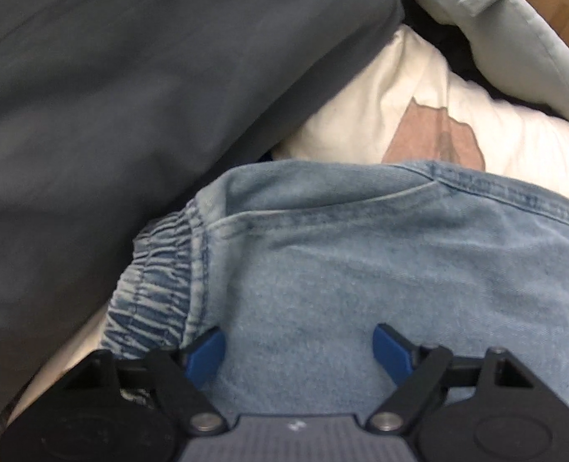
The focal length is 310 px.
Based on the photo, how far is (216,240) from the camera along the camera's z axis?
0.464 feet

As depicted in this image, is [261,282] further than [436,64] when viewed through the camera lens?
No

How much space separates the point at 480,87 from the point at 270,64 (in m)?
0.190

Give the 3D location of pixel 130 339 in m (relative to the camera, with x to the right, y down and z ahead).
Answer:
(-0.069, 0.046, 0.117)

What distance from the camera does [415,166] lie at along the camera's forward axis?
168mm

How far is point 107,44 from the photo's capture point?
0.334ft

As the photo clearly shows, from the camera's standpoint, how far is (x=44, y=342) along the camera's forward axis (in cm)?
13.3

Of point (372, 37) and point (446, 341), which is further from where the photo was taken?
point (372, 37)

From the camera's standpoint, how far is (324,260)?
15.3 cm

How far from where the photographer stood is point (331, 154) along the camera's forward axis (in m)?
0.190

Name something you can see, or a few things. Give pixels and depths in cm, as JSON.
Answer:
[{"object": "cream bedsheet", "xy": [416, 103], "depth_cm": 19.0}, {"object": "dark grey quilt", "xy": [113, 91], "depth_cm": 11.4}]

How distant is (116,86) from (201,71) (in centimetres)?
4.3

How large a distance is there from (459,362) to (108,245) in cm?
16.6

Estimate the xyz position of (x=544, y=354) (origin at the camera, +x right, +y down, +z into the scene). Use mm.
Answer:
(139, 62, 109)

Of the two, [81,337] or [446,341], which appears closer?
[446,341]

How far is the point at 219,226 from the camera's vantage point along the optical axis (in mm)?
144

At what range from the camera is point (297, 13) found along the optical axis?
0.475 feet

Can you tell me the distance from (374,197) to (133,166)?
0.125 m
